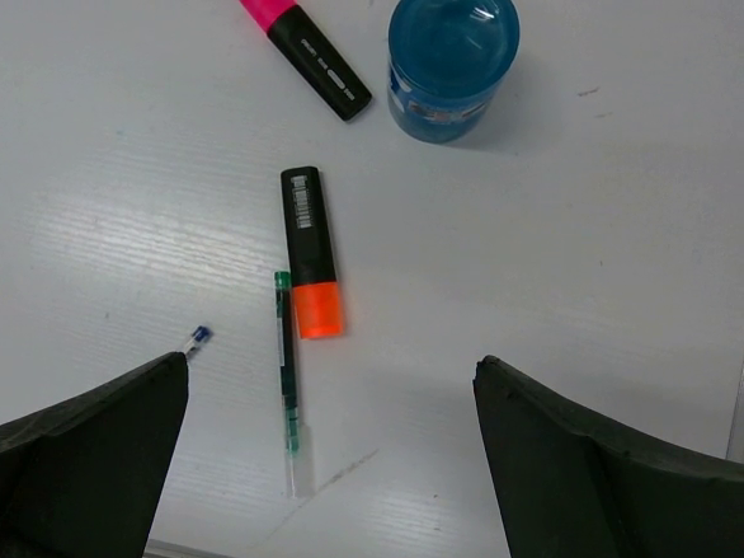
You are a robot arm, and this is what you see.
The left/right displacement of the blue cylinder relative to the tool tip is 0.055 meters to the right.
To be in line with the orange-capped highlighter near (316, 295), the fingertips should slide 0.014 meters to the left.
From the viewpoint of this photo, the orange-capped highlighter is 0.300 meters away.
